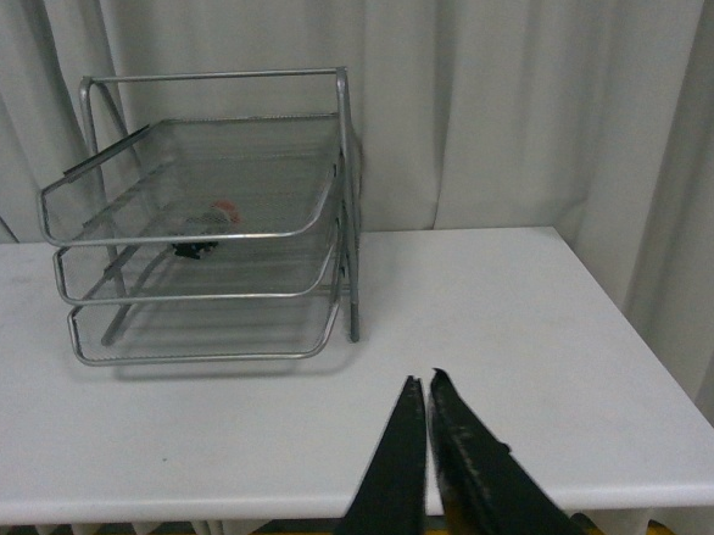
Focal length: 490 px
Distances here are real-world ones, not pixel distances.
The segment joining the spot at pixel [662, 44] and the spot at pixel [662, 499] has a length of 0.502 m.
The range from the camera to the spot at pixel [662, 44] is 0.565 m.
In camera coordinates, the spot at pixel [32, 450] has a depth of 0.420 m.
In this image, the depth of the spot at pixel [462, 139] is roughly 0.674 m.
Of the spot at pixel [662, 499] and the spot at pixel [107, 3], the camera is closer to the spot at pixel [662, 499].
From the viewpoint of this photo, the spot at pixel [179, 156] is 0.681 m away.
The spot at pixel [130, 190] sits 0.607 m from the camera.
